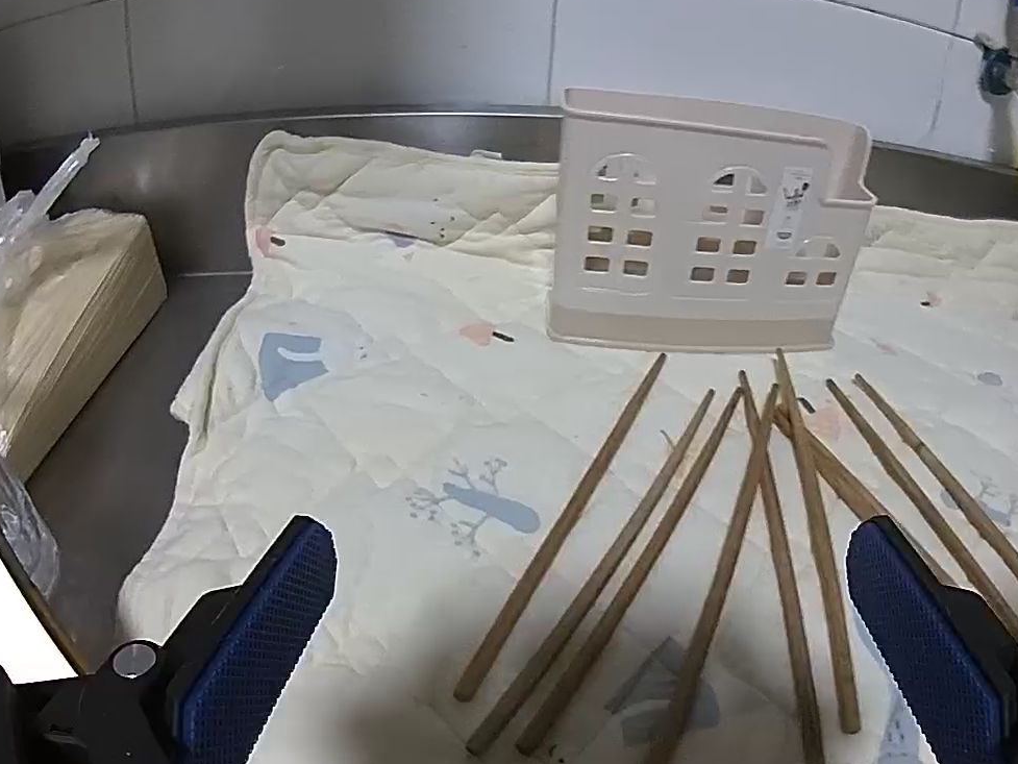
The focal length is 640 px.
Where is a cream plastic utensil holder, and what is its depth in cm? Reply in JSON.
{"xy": [711, 225], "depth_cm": 35.1}
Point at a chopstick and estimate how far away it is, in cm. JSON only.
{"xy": [566, 522], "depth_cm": 27.4}
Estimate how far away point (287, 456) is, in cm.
28.4
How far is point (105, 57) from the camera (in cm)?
35.2
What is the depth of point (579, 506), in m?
0.282
